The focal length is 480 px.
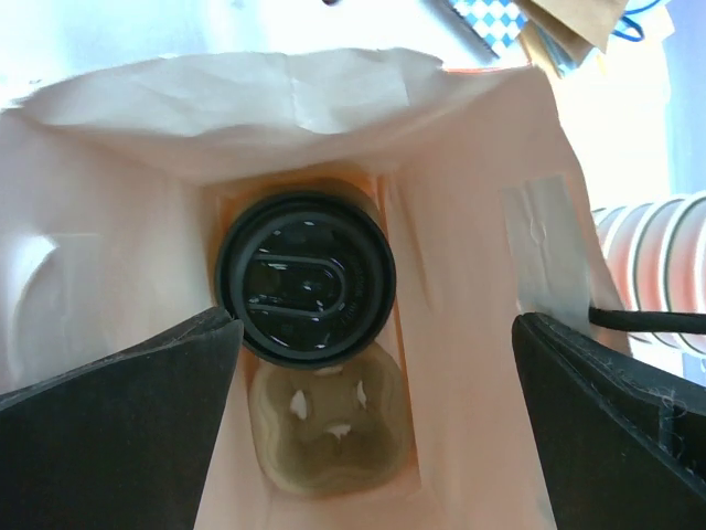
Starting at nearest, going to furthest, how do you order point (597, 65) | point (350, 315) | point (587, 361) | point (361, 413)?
point (587, 361)
point (350, 315)
point (361, 413)
point (597, 65)

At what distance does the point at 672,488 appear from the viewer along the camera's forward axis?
6.8cm

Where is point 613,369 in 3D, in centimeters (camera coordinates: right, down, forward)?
(5.2, 2.1, 9.2)

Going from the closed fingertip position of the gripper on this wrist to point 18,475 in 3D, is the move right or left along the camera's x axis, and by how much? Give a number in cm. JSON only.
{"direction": "left", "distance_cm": 5.0}

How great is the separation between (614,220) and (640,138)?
1.037 ft

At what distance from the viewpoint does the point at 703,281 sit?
0.671 ft

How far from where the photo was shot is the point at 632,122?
499 mm

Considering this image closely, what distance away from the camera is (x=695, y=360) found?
541 millimetres

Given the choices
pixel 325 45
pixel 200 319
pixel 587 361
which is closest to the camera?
pixel 587 361

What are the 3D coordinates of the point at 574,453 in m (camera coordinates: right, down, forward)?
(0.050, 0.042, 0.104)

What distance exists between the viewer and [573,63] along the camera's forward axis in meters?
0.439

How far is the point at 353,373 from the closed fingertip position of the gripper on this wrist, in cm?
17.0

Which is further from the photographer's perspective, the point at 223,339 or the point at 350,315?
the point at 350,315

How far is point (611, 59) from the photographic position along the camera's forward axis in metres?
0.479

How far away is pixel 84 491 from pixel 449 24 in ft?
1.449

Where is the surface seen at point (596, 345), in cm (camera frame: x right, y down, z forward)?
(5.7, 1.9, 10.9)

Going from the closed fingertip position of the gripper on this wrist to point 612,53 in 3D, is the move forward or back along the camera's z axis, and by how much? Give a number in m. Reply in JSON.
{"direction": "forward", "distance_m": 0.329}

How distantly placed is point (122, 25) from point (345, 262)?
9.40 inches

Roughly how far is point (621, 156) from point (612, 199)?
4.9 centimetres

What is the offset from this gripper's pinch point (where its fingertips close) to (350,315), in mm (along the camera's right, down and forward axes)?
(-8, 8, 100)

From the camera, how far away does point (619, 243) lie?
24.9 centimetres

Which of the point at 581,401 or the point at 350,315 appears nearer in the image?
the point at 581,401

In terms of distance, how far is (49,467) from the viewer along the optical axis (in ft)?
0.231

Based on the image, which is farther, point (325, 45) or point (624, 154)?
point (624, 154)

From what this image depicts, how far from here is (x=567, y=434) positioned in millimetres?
108

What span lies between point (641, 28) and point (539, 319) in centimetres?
50.0

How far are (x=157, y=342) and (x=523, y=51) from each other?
0.451 metres
